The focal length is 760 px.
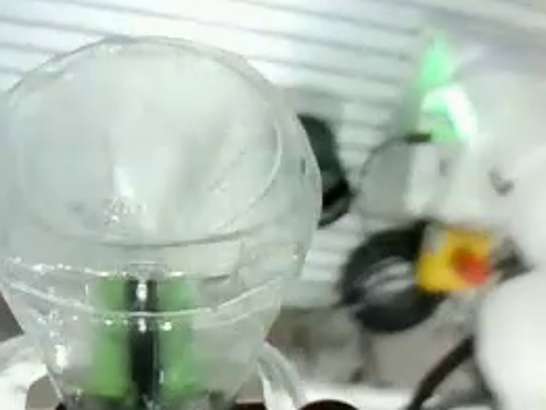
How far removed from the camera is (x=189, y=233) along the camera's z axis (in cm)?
10.6

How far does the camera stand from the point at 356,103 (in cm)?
84.1

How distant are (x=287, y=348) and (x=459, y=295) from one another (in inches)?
9.30

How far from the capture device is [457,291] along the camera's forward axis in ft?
3.03

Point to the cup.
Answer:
(141, 176)

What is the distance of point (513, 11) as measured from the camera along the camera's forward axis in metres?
0.79

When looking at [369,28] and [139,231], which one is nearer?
[139,231]

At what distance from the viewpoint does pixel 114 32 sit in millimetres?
758

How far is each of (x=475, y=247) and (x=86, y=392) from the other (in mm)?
840

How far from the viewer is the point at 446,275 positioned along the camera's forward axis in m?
0.91

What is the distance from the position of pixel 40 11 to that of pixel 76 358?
0.70 metres

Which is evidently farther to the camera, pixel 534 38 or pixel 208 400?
pixel 534 38

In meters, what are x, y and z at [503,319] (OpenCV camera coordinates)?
(0.174, 0.086, 0.557)

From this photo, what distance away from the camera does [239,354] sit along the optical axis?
0.10 m

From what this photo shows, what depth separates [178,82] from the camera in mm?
117

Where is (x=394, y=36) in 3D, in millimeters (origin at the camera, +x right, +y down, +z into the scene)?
(132, -174, 793)

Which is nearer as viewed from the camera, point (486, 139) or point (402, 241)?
point (486, 139)
